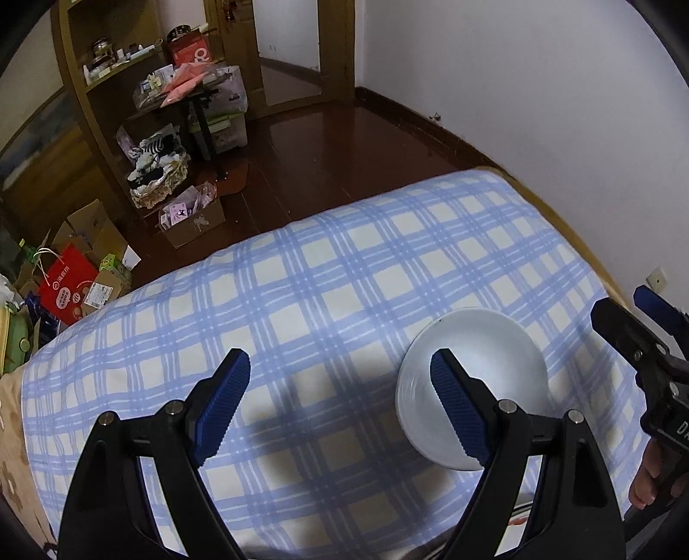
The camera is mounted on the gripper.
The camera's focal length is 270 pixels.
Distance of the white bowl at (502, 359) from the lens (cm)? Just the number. 16.8
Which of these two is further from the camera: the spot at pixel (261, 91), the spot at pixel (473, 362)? spot at pixel (261, 91)
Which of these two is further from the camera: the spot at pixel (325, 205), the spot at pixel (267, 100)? spot at pixel (267, 100)
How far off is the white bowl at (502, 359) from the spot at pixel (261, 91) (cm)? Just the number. 178.9
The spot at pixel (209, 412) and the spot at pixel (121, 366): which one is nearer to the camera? spot at pixel (209, 412)
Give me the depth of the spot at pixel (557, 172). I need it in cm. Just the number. 72.4
